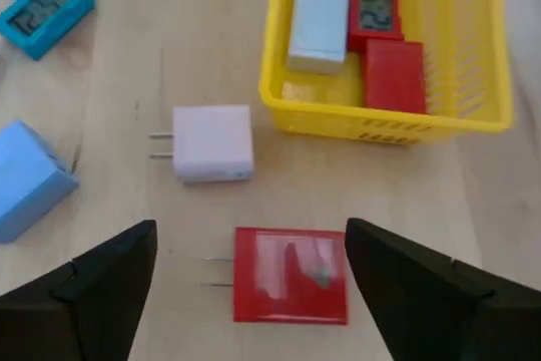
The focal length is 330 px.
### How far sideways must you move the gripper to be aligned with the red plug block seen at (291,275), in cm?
Should be 2.2 centimeters right.

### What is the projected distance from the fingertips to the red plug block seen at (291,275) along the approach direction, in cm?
Something like 3.5 centimeters.

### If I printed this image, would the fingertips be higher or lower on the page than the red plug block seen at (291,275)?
The fingertips are higher in the image.

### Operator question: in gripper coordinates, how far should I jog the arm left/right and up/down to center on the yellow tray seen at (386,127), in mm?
The gripper should go 73 millimeters right and 21 millimeters up.

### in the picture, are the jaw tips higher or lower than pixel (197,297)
The jaw tips are higher in the picture.

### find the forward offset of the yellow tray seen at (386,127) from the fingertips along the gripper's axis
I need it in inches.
It's 2.8 inches.

